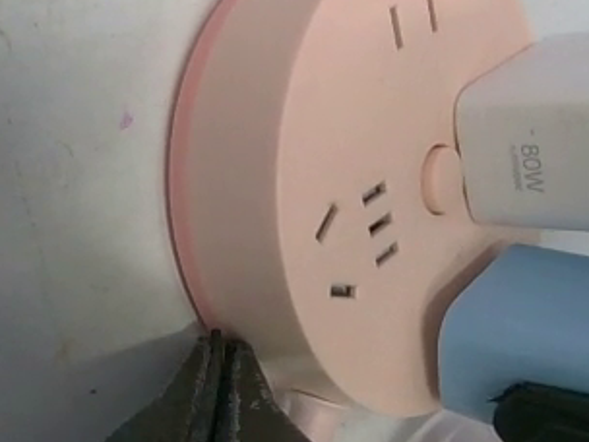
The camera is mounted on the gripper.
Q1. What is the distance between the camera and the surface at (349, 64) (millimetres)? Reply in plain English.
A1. Around 137 millimetres.

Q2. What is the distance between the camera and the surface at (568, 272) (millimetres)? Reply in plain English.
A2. Around 158 millimetres.

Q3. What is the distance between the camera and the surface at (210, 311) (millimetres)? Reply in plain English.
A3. Around 146 millimetres.

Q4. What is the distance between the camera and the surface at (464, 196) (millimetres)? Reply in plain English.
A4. Around 166 millimetres.

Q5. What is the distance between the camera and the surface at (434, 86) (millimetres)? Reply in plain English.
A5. Around 155 millimetres.

